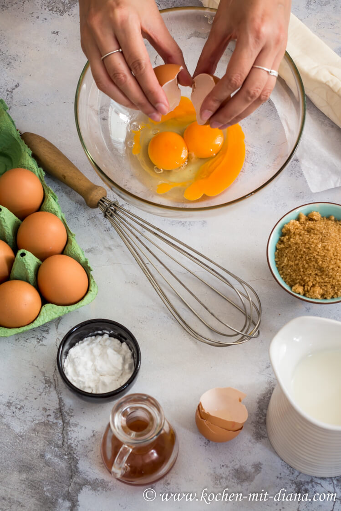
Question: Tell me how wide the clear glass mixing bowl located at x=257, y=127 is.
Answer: 19.9 centimetres

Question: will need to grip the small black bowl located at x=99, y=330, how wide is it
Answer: 7.0 centimetres

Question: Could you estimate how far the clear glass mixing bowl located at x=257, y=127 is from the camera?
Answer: 61.6 centimetres

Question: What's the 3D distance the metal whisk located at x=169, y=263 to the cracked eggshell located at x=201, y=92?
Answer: 16.0 centimetres

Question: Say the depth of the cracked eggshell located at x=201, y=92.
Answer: 56.1 centimetres

